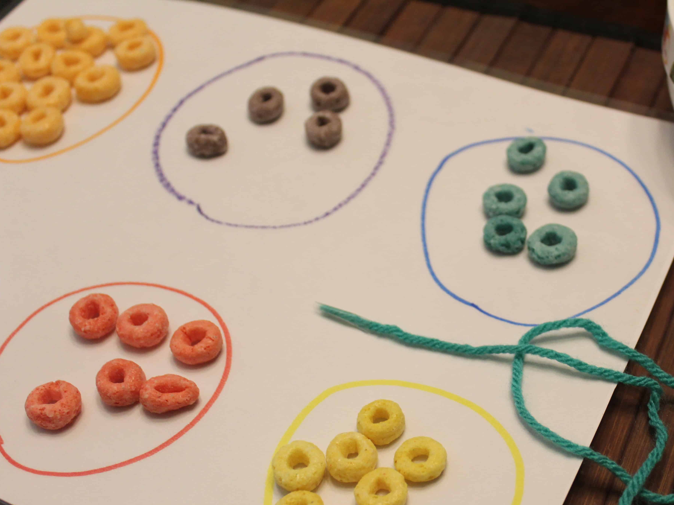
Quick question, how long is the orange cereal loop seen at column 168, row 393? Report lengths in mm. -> 17
